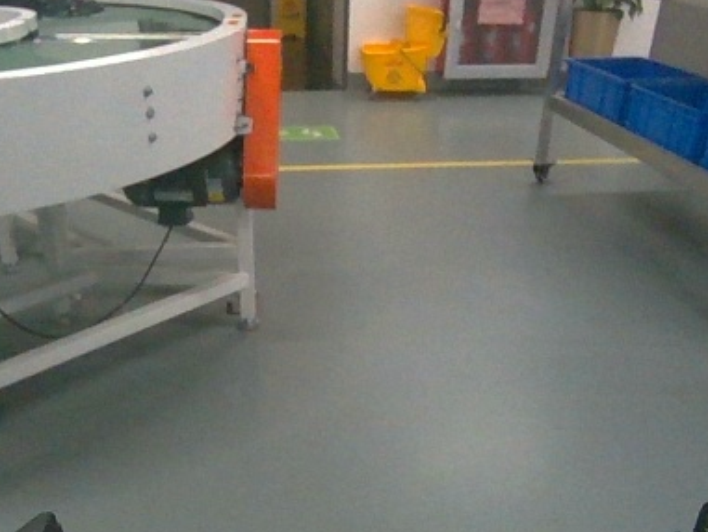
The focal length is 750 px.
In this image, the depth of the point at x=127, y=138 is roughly 1.5 metres.
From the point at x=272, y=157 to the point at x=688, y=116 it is 1.4 metres.
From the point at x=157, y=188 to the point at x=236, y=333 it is 0.5 metres.
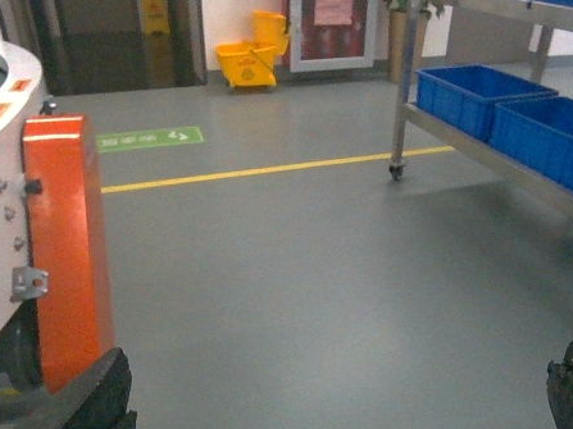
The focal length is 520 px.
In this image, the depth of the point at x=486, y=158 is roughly 1.9 metres.
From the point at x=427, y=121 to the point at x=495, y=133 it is 0.4 metres.
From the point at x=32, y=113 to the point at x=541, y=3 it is 1.4 metres.
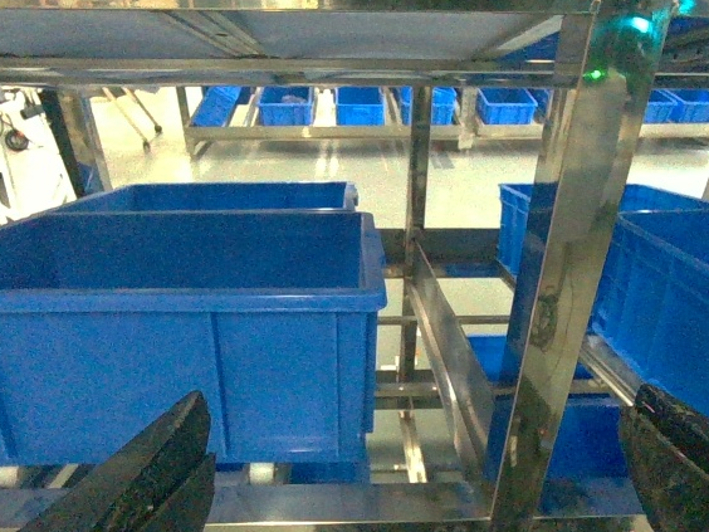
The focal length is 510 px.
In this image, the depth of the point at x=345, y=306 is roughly 0.4 metres.
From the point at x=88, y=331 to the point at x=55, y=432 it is 0.1 metres.
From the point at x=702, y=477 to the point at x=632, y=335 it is 0.6 metres.
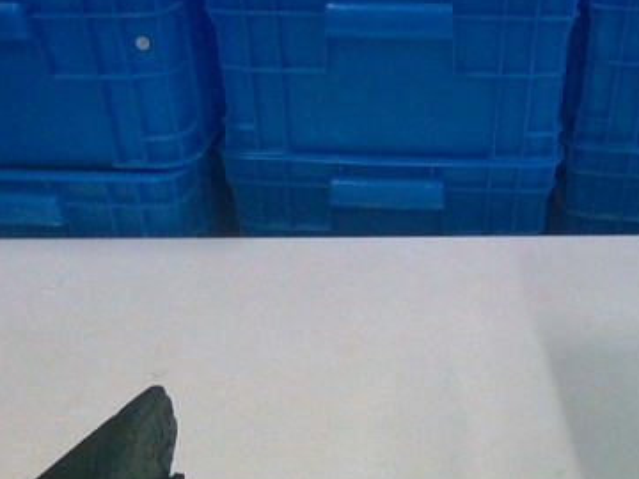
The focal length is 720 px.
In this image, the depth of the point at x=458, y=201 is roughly 0.6 metres.
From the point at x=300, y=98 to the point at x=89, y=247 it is 0.2 metres.
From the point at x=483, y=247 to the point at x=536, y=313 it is 0.1 metres.
